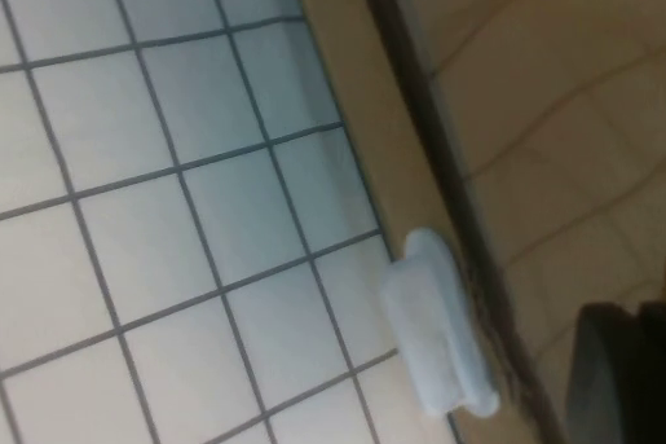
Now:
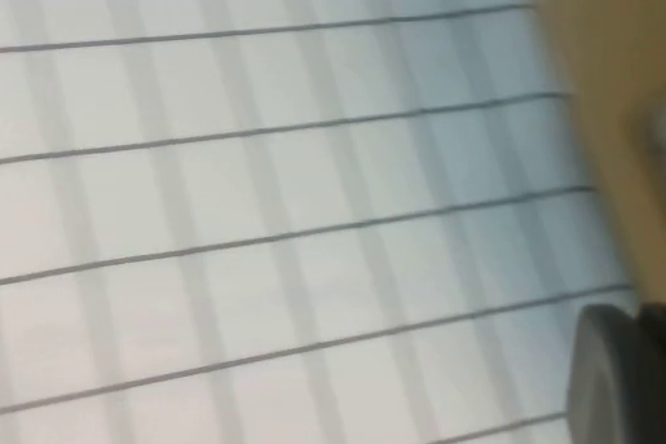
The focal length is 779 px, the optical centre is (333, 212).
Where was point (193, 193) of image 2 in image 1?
out of view
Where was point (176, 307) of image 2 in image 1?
out of view
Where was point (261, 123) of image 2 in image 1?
out of view
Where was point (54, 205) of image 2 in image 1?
out of view
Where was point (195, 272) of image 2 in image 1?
out of view
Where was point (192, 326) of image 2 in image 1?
out of view
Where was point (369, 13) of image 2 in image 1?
out of view
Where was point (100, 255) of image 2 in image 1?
out of view
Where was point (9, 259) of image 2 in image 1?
out of view
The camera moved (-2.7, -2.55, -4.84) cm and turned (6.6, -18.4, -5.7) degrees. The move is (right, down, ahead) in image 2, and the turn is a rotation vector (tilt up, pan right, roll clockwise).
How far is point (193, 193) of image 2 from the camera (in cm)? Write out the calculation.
Same point in image 1: out of view, so can't triangulate
Depth ≈ 33.3 cm
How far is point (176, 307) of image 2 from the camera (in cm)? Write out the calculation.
Same point in image 1: out of view, so can't triangulate
Depth ≈ 31.7 cm
